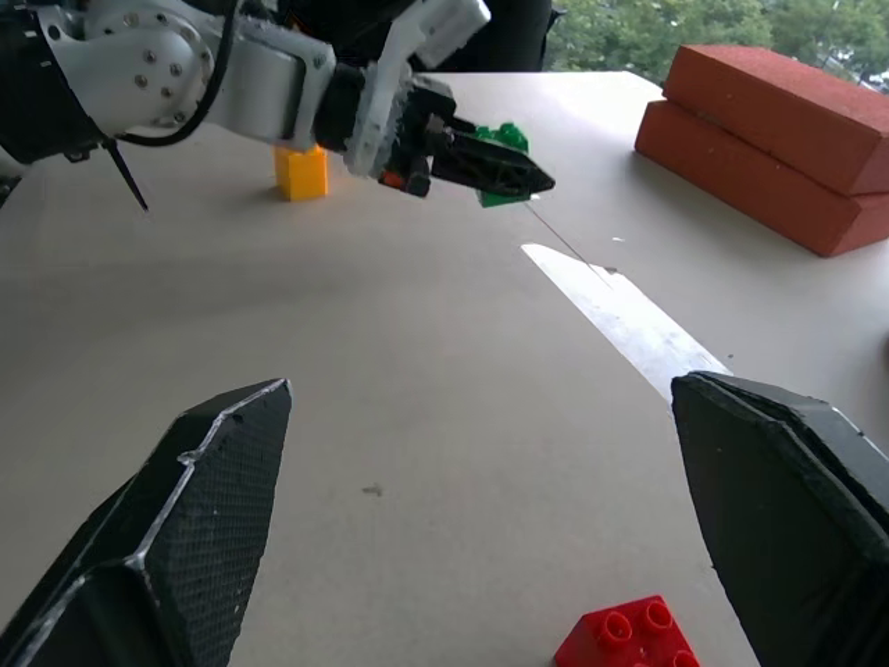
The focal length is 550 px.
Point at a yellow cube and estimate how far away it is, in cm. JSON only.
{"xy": [300, 171], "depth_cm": 42.2}
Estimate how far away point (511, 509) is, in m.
0.24
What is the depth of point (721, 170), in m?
0.51
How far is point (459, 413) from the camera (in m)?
0.28
